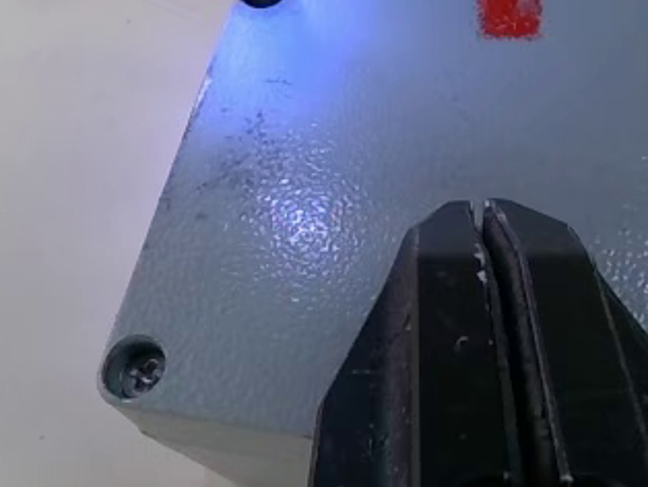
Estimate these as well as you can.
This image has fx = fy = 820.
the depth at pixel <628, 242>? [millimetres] Roughly 99 mm.
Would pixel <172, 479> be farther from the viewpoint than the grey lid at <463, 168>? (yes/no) yes
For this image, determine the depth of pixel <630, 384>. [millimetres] The depth is 64 mm.
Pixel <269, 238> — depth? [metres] Somewhere near 0.11 m.
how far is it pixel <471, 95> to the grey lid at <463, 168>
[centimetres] ~1 cm
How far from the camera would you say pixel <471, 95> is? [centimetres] 11 cm.
